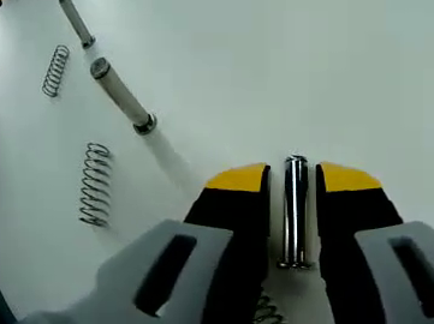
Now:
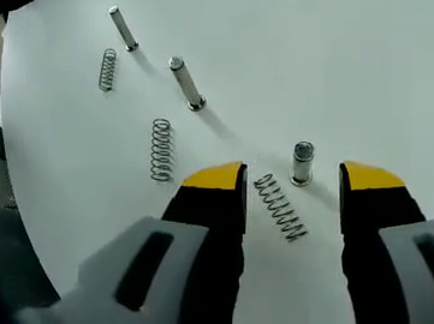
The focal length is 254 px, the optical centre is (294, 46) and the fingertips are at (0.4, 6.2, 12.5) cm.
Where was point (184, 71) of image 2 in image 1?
[115, 81]
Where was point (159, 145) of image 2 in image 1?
[92, 177]
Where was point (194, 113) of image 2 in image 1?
[139, 136]
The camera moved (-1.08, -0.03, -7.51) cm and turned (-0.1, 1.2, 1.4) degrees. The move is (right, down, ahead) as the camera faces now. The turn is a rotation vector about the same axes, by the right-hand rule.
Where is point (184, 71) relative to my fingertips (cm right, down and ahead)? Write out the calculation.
Same point in image 1: (115, 81)
Lens distortion: too large to triangulate
Depth by eye ≈ 17.3 cm
Right of the camera ≈ -8.1 cm
Down from the camera ≈ 1.8 cm
From the fingertips = (right, down, depth) − fingertips = (-8.1, 1.8, 17.3) − (0.4, 6.2, 12.5) = (-8.5, -4.4, 4.8) cm
Between the fingers? no
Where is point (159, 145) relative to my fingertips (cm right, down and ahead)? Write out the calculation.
Same point in image 1: (92, 177)
Lens distortion: too large to triangulate
Depth by eye ≈ 17.8 cm
Right of the camera ≈ -11.3 cm
Down from the camera ≈ 8.3 cm
From the fingertips = (right, down, depth) − fingertips = (-11.3, 8.3, 17.8) − (0.4, 6.2, 12.5) = (-11.7, 2.1, 5.3) cm
Between the fingers? no
